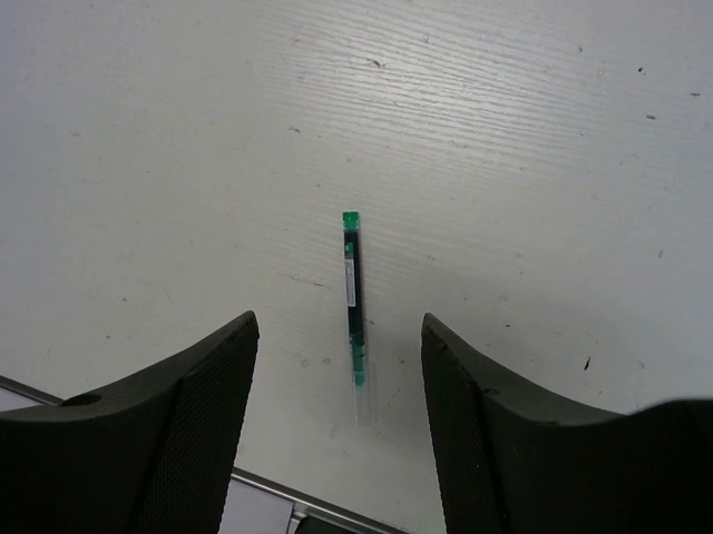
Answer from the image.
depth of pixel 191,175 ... 11 inches
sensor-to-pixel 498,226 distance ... 10 inches
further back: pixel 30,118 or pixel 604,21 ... Pixel 30,118
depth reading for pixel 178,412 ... 3 inches
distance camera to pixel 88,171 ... 12 inches
